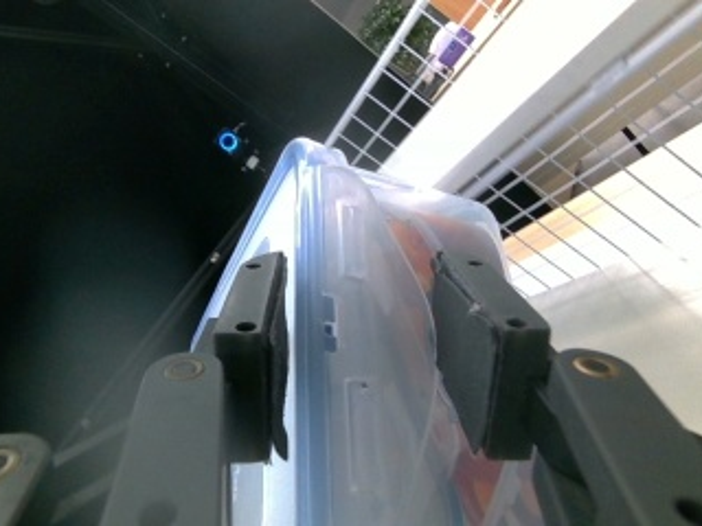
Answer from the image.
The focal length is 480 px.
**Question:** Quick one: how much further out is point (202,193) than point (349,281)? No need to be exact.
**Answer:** Just about 5 feet.

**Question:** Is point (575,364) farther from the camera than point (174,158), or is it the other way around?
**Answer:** Point (174,158) is more distant.

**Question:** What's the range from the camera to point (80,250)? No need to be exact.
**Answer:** Looks like 4 feet.

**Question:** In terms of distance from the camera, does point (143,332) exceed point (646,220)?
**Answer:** Yes.

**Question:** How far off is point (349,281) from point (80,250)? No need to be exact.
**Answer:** I get 5 feet.

